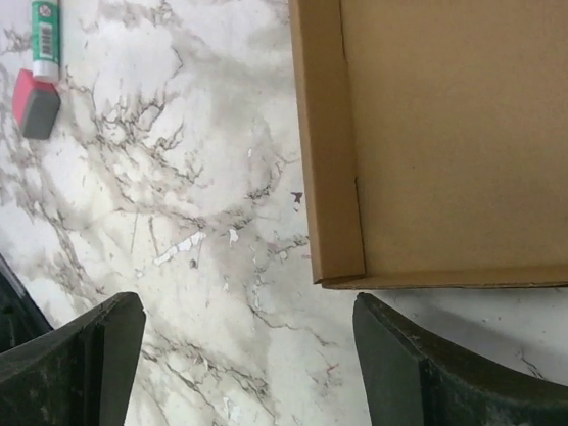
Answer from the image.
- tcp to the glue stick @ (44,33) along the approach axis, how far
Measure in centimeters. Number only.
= 28.3
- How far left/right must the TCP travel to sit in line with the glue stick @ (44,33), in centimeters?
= left: 17.2
